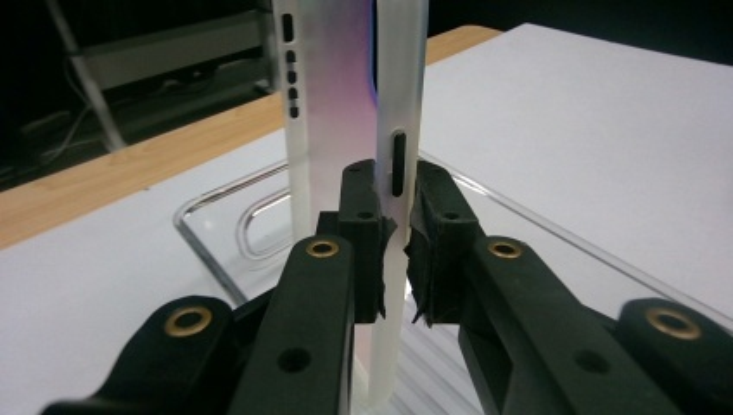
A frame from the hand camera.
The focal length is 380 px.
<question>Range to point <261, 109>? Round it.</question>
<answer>0.4 meters</answer>
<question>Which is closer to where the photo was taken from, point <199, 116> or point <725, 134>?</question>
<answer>Point <725, 134></answer>
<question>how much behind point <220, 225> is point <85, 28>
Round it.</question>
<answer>1.0 meters</answer>
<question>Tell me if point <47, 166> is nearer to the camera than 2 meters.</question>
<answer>Yes</answer>
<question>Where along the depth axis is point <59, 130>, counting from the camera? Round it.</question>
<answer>1.5 meters</answer>
